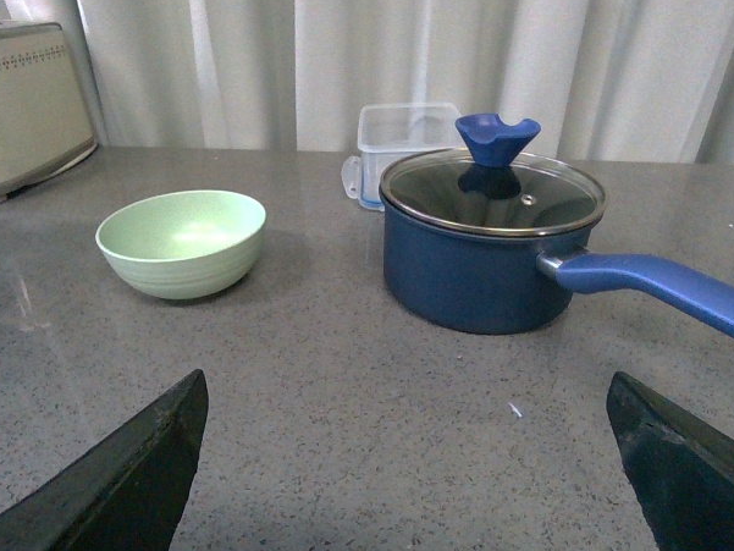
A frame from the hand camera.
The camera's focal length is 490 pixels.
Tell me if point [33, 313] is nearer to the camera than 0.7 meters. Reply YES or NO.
YES
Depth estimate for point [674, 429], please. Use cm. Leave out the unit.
8.2
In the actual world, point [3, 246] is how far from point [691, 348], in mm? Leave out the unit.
626
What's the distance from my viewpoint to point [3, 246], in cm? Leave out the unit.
48.4
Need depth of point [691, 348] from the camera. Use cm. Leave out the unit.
35.3
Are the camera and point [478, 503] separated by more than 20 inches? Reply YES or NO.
NO
